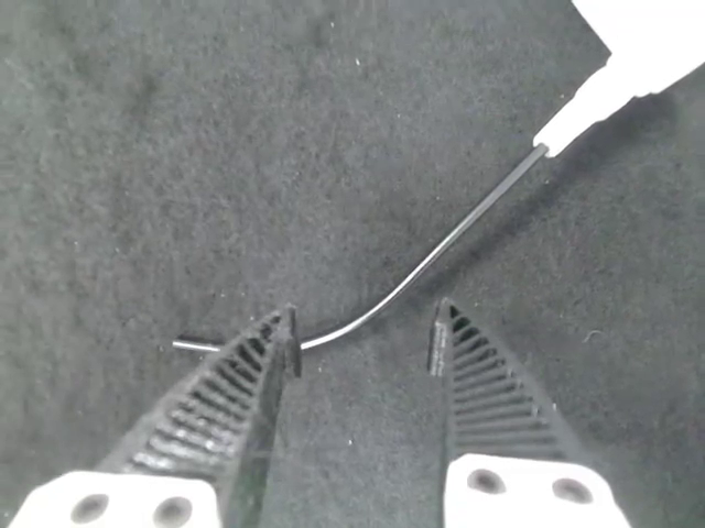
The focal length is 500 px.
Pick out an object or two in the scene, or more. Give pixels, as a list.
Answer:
- thin black cable (484, 205)

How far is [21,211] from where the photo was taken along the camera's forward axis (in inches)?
6.58

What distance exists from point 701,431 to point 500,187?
0.090 meters

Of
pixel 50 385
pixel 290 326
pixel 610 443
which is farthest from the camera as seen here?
pixel 50 385

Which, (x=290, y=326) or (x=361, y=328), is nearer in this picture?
(x=290, y=326)

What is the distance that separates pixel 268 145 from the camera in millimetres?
158

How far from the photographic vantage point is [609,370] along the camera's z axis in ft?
0.476

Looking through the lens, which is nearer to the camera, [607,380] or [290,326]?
[290,326]

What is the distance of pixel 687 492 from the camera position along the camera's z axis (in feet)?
0.466

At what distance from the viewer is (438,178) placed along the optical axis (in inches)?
5.95

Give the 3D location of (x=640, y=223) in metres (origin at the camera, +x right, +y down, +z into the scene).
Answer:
(0.084, -0.010, 0.144)

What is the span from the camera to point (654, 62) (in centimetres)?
13.0

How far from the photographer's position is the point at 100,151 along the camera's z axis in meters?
0.164

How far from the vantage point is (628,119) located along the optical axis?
0.474 ft

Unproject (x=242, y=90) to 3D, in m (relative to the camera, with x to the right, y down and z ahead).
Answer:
(-0.033, -0.053, 0.159)

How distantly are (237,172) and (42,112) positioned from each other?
70 mm

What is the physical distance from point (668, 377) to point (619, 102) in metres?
0.079
